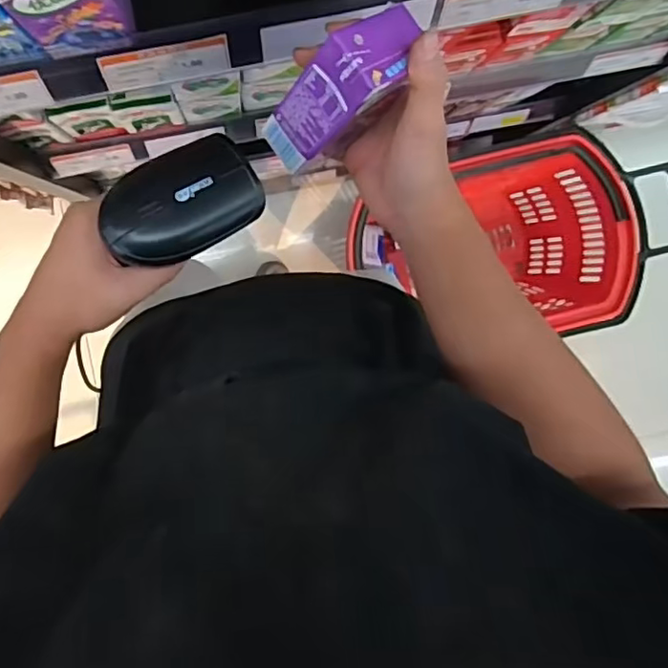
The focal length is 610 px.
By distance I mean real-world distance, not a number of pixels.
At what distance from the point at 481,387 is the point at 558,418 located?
47 millimetres

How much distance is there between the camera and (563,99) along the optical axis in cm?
101.7

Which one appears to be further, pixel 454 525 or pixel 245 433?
pixel 245 433

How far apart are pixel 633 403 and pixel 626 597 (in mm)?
2043

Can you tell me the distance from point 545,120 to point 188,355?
87.8cm

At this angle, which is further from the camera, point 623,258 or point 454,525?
point 623,258

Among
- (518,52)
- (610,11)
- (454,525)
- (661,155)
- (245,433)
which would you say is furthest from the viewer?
(661,155)

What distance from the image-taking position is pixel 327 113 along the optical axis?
14.28 inches

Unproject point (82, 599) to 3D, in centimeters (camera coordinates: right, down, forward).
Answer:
(-10.0, 10.4, 23.8)

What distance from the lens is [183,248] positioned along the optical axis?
1.165 ft

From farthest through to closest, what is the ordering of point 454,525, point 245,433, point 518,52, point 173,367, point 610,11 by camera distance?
point 518,52 > point 610,11 > point 173,367 > point 245,433 > point 454,525

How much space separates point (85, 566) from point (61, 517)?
41mm

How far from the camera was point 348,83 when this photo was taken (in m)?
0.338

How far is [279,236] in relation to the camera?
1425 mm

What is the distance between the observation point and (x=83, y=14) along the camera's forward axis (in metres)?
0.349

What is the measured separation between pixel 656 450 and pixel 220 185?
6.764 feet

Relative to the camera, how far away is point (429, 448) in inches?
11.14

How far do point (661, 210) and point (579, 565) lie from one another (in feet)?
3.469

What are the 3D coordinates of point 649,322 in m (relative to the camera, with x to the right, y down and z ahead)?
(0.936, -0.047, 1.993)

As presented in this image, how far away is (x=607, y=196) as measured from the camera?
1.110 metres

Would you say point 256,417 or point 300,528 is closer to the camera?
point 300,528

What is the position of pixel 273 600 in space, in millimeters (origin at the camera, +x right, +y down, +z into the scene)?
(-24, 97, 233)

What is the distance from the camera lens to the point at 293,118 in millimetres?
380
